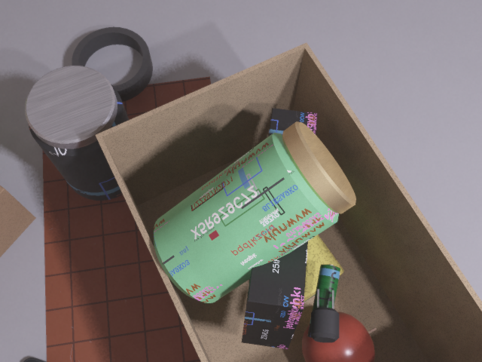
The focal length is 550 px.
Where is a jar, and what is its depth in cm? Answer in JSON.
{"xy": [251, 213], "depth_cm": 37.6}
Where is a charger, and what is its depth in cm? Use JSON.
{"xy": [324, 323], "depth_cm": 45.4}
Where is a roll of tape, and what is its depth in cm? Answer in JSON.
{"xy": [117, 38], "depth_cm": 67.6}
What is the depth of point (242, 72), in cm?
47.3
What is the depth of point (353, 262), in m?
0.581
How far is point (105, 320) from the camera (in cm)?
55.9
